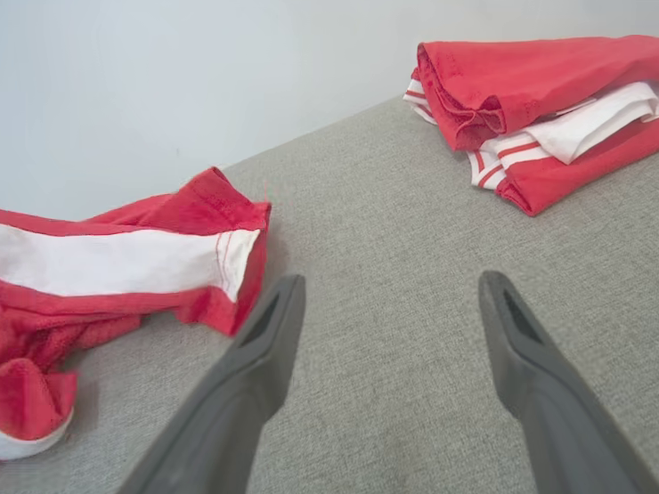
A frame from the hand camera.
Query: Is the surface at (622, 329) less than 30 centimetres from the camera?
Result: yes
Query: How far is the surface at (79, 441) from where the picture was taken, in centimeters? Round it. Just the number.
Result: 22
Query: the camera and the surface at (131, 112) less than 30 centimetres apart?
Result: no
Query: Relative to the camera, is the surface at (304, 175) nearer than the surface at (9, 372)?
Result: no
